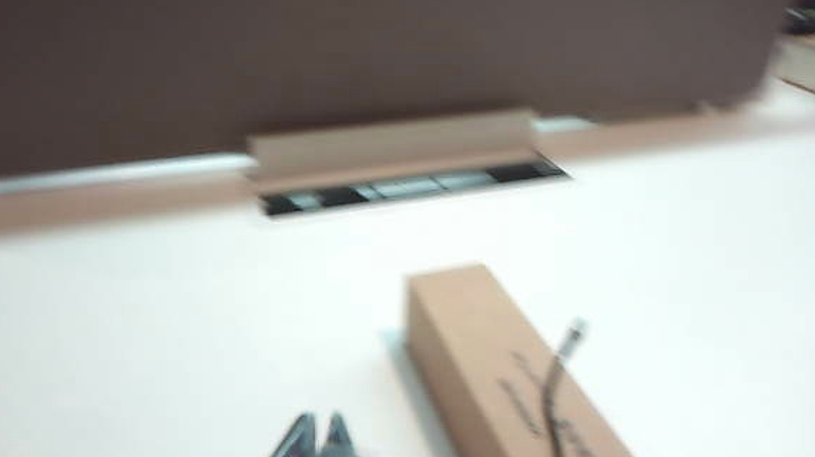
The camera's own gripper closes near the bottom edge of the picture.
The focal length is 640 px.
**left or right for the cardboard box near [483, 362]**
Right

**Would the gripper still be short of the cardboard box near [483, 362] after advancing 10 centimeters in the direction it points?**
Yes

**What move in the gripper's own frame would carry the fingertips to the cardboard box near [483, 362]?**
7.0 centimeters to the right / 22.0 centimeters down / 23.8 centimeters forward

